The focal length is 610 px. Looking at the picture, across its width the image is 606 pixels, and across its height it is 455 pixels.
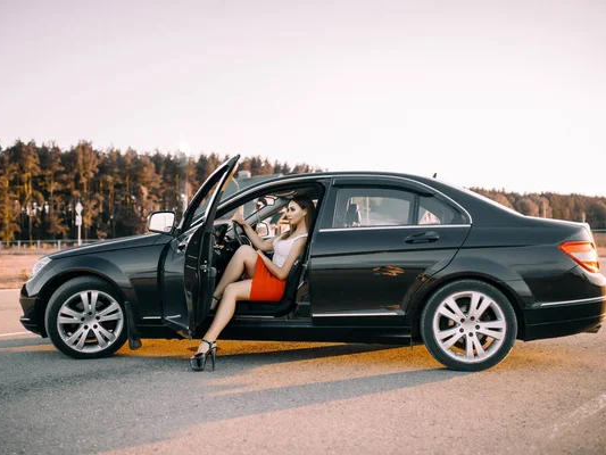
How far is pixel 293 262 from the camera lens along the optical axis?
5.53 meters

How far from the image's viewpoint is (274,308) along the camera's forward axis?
18.2 feet

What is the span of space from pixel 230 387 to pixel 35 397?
141cm

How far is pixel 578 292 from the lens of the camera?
16.6 ft

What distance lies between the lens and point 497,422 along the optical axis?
377 cm

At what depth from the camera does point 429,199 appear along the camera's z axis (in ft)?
17.5

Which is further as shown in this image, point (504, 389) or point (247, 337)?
point (247, 337)

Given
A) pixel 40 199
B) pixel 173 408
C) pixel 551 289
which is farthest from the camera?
pixel 40 199

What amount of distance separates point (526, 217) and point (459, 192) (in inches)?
23.7

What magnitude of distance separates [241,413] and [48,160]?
79.0 meters

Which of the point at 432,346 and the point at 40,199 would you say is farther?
the point at 40,199

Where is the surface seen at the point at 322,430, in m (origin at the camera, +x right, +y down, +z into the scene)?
(0.11, 1.20, 3.63)

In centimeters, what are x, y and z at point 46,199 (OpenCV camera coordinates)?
(-3190, -346, 7550)

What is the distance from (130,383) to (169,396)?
547 mm

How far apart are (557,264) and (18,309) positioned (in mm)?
8414

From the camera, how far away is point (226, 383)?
190 inches

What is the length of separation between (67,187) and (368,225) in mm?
77663

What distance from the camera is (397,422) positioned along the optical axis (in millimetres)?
3793

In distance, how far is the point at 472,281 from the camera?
509 cm

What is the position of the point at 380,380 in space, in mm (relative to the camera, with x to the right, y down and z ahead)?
(619, 1226, 4917)

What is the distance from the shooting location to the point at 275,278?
5.54 metres

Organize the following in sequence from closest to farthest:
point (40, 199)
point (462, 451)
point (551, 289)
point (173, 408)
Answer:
point (462, 451) → point (173, 408) → point (551, 289) → point (40, 199)

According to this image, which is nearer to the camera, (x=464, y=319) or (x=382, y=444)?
(x=382, y=444)
